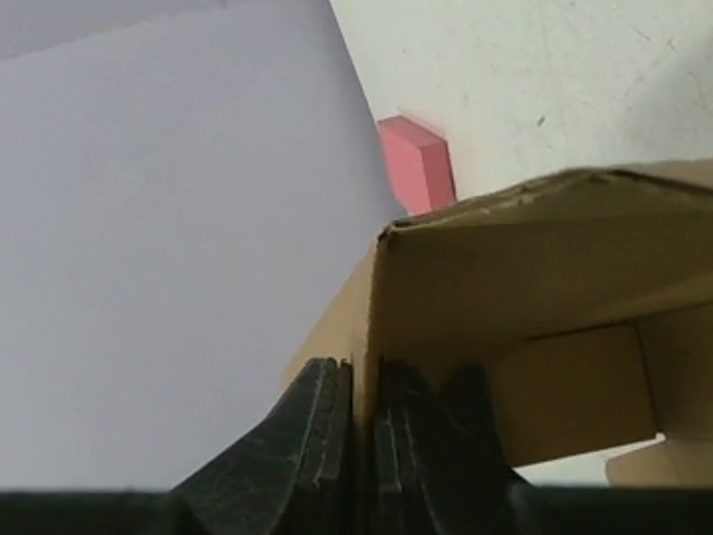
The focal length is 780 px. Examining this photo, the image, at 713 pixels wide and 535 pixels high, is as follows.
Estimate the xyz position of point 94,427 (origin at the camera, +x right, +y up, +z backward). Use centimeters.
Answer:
(-27.2, -16.5, -81.6)

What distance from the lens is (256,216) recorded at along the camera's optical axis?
0.882 meters

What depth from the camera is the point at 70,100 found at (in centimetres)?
88.5

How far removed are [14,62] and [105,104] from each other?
11.6 cm

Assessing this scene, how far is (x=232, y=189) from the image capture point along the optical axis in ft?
2.906

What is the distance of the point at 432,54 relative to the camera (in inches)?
24.62

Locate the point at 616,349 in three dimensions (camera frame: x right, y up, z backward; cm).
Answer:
(12.3, -3.9, -36.7)

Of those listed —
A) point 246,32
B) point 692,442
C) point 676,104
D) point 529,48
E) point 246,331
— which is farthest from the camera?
point 246,32

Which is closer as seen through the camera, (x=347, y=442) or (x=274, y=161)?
(x=347, y=442)

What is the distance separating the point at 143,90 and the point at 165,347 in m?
0.300

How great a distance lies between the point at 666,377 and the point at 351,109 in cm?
62.6

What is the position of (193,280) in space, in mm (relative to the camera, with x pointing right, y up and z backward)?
(-179, -14, -859)

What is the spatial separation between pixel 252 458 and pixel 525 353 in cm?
27.3

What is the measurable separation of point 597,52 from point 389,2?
360 millimetres

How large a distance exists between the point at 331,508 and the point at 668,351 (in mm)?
319

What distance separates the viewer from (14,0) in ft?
2.601

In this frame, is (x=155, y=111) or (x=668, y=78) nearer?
(x=668, y=78)

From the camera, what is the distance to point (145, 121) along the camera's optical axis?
35.06 inches

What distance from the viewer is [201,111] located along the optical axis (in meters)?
0.901

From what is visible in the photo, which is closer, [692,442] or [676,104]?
[676,104]

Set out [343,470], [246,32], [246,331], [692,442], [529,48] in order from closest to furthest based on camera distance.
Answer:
[343,470]
[692,442]
[529,48]
[246,331]
[246,32]

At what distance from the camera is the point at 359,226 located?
89.3 cm

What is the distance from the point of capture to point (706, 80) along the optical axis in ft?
1.007
